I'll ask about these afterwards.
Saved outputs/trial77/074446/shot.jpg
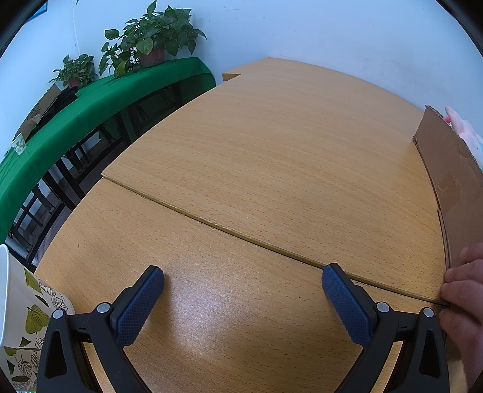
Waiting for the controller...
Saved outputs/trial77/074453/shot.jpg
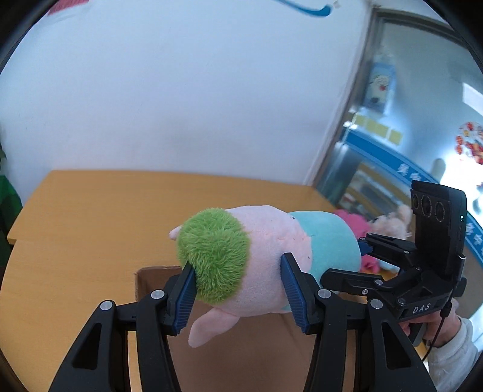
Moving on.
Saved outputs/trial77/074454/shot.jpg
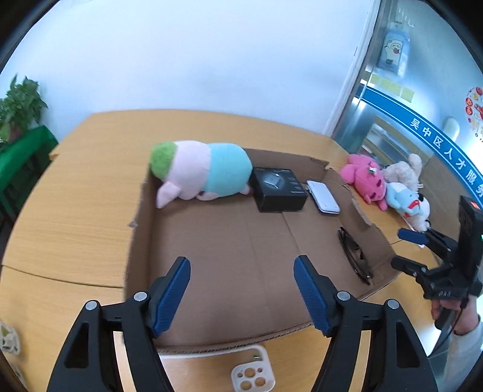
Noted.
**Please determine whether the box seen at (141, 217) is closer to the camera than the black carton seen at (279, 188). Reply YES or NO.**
YES.

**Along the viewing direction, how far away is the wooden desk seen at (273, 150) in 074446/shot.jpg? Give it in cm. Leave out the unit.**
18

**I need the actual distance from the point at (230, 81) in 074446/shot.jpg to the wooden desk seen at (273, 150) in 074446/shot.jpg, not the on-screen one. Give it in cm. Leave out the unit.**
27

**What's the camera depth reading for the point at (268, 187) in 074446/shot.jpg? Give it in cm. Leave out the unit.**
15

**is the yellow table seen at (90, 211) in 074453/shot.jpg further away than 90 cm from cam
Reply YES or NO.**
NO.

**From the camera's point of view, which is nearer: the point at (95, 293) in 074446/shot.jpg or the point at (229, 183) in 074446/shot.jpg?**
point at (95, 293) in 074446/shot.jpg

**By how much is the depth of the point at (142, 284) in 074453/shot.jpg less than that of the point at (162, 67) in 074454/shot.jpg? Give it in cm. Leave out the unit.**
31

